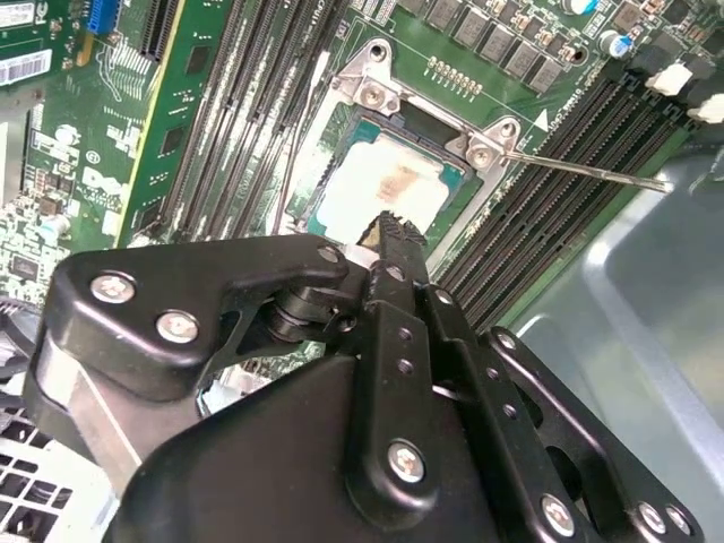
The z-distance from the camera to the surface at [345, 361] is eighty-five millimetres.
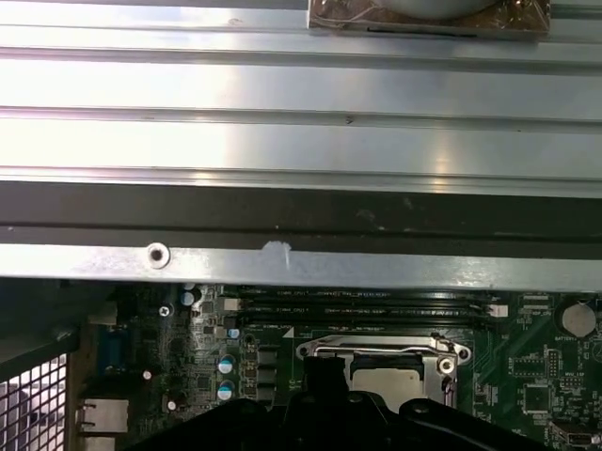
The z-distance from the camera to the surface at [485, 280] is seventy-two millimetres.
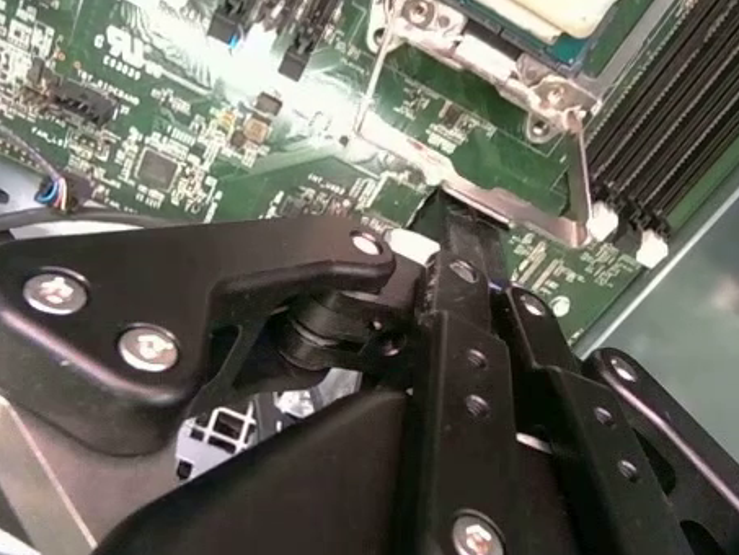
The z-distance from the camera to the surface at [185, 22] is one hundred eighty-eight millimetres.
